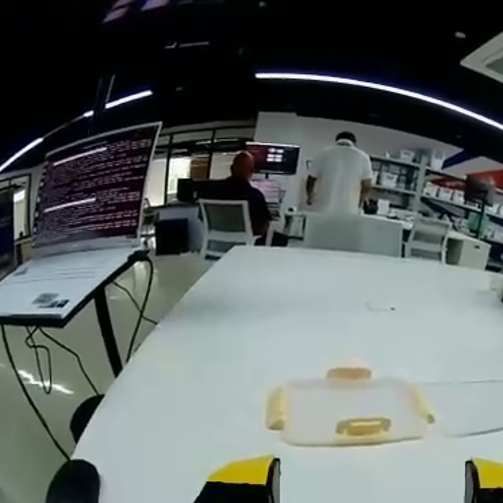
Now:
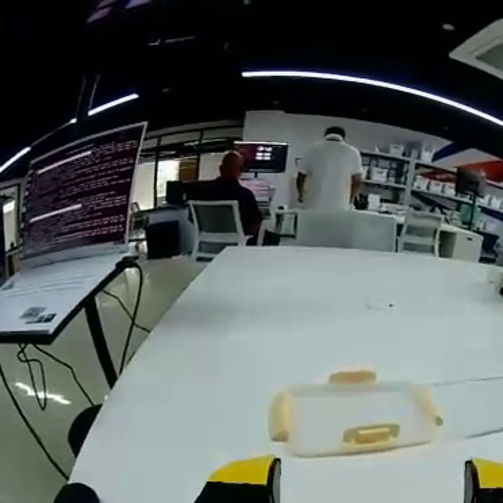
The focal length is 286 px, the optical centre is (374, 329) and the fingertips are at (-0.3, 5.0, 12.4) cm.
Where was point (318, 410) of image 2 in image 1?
[314, 403]
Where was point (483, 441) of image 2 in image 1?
[475, 440]
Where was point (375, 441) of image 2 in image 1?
[366, 434]
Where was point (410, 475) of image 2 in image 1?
[400, 468]
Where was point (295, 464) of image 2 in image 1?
[290, 452]
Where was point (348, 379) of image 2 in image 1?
[344, 375]
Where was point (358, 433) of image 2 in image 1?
[351, 425]
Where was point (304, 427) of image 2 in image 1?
[300, 418]
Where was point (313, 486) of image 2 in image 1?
[308, 475]
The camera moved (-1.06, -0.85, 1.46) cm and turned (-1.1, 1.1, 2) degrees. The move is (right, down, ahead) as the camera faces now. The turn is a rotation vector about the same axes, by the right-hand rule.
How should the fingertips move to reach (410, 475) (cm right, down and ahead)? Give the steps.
In image 1: (400, 468)
Lens distortion: too large to triangulate
Estimated depth: about 26.7 cm
Right of the camera: about 3.7 cm
Down from the camera: about 15.1 cm
Offset = (right, down, depth) - fingertips = (3.7, 15.1, 26.7) - (-0.3, 5.0, 12.4) = (4.0, 10.1, 14.3) cm
Between the fingers? no
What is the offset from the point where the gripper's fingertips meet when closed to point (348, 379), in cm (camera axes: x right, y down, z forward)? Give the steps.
In image 1: (344, 375)
Lens distortion: small
Corrected for the turn = (344, 375) rotated by (1.1, -1.1, -2) degrees = (340, 371)
Shift in x = 340 - 348 = -8 px, too small to triangulate
Estimated depth: about 35.9 cm
Right of the camera = (x - centre x) * depth / focal length = (348 - 374) * 35.9 / 286 = -3.3 cm
Down from the camera = (y - centre y) * depth / focal length = (379 - 329) * 35.9 / 286 = 6.3 cm
Offset = (right, down, depth) - fingertips = (-3.3, 6.3, 35.9) - (-0.3, 5.0, 12.4) = (-3.0, 1.3, 23.5) cm
Between the fingers? no
